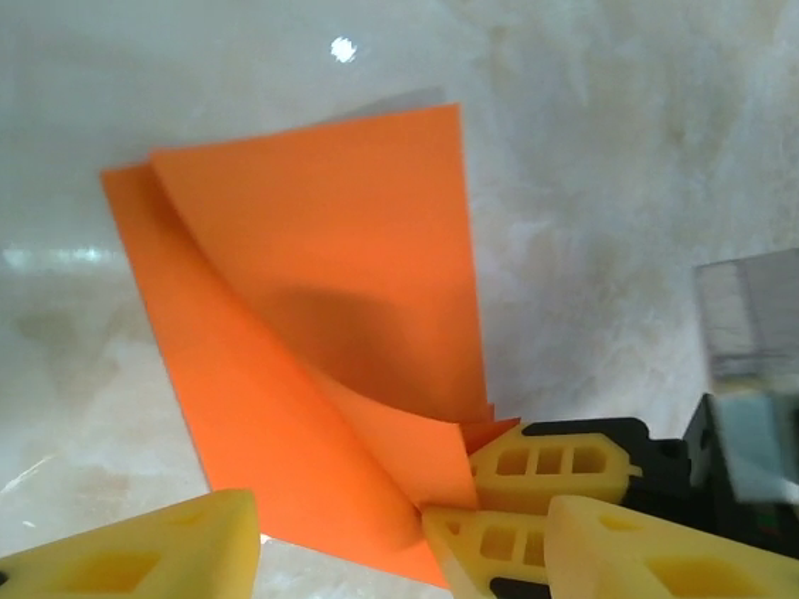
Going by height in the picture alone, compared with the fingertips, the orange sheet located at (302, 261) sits higher.
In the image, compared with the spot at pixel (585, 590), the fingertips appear higher.
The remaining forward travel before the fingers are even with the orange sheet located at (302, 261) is 6.3 cm.
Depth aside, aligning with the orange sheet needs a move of 2.6 cm to the left and 2.3 cm up.
